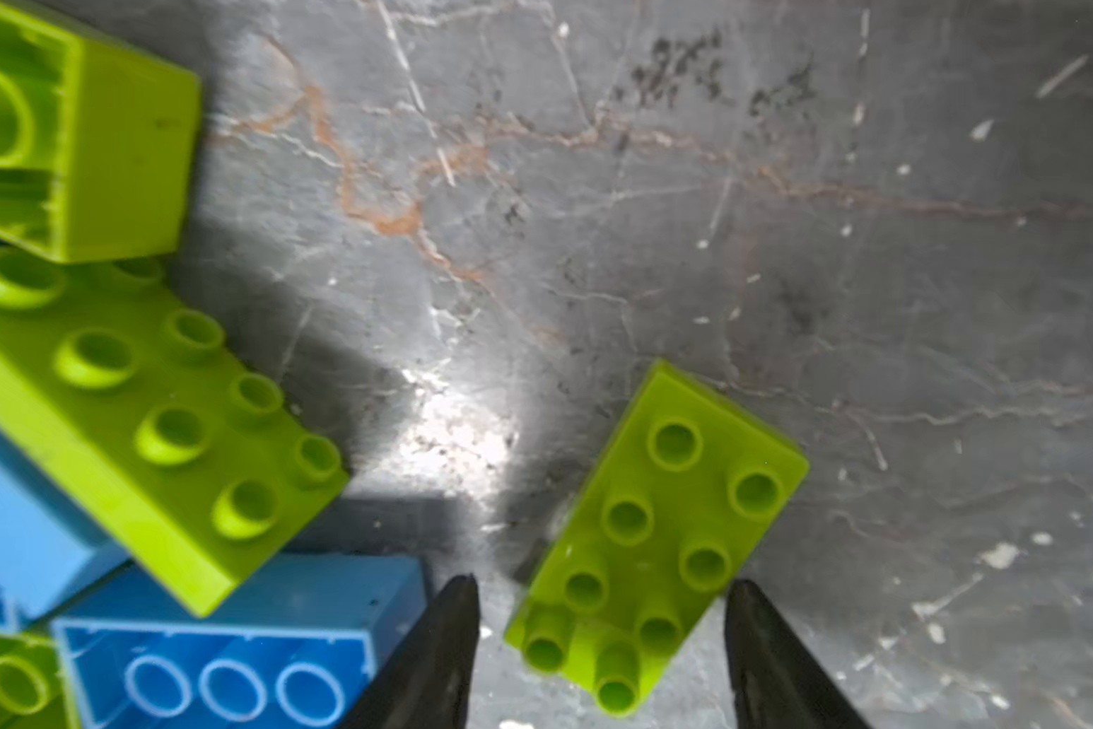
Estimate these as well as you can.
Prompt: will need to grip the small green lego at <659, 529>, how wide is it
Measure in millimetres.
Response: Roughly 31 millimetres.

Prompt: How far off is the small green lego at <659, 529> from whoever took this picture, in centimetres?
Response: Roughly 8.7 centimetres.

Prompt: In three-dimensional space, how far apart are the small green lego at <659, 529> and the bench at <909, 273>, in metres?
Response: Roughly 0.062 metres.

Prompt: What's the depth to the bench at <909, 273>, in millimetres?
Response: Roughly 84 millimetres.

